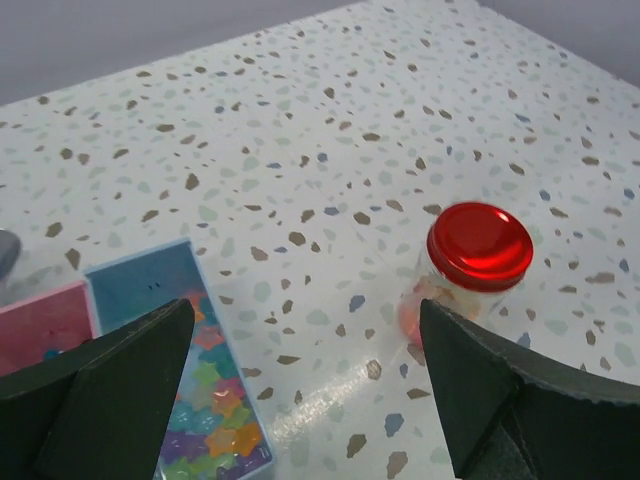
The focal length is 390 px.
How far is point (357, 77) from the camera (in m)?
0.553
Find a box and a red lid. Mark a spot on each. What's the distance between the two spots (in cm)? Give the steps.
Box: at (216, 439), depth: about 27.0 cm
Red lid: at (478, 245), depth: about 23.9 cm
Offset across the image: about 21.8 cm
Depth offset = 27.0 - 23.9 = 3.1 cm
Total distance = sqrt(offset across the image^2 + depth offset^2) = sqrt(21.8^2 + 3.1^2) = 22.0 cm
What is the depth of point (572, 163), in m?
0.465
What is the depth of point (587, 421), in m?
0.055
